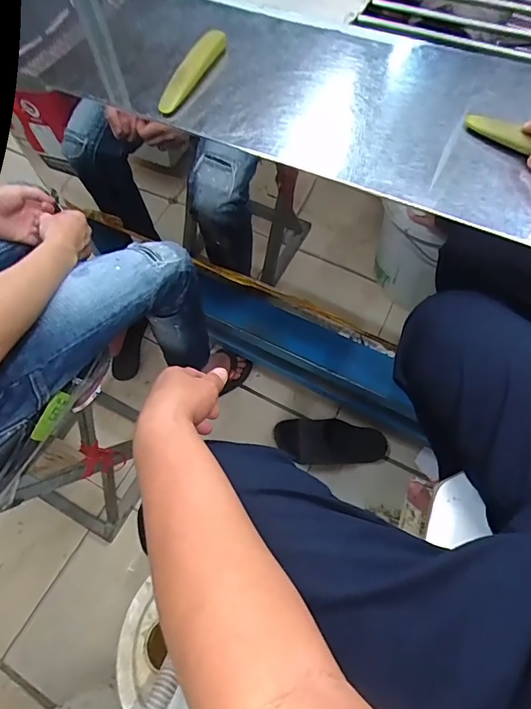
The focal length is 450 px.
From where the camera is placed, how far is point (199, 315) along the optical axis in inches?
33.68

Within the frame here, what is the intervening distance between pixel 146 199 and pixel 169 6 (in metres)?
0.894

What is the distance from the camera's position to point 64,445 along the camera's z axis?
2.742 feet

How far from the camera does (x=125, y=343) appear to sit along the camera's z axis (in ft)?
4.233

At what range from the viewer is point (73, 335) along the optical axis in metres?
0.578

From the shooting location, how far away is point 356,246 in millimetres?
1796

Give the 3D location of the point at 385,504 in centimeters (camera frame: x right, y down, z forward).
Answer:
(28.9, 36.1, 109.3)

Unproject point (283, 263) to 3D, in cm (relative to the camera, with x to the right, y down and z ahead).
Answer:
(5.4, -27.8, 139.2)

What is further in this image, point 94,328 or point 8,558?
point 8,558

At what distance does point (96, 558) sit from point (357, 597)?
2.967ft

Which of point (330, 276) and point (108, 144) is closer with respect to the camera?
point (108, 144)

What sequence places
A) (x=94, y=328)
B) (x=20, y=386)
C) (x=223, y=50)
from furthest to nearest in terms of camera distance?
(x=223, y=50) → (x=94, y=328) → (x=20, y=386)

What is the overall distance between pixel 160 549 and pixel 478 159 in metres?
0.537

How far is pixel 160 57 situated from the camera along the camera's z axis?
2.172ft

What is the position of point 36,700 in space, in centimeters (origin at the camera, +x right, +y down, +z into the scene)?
(-47.6, 71.8, 94.4)

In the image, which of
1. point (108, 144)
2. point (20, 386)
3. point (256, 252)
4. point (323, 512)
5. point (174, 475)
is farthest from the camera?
point (256, 252)

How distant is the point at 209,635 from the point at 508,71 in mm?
734

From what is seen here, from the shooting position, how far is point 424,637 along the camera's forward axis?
13.07 inches

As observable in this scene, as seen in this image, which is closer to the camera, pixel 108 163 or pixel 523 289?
pixel 523 289

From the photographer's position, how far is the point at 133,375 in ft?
4.171

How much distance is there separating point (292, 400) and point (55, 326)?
0.776 m

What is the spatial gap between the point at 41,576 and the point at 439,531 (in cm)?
95.9

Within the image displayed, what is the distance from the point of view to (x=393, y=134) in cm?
55.4
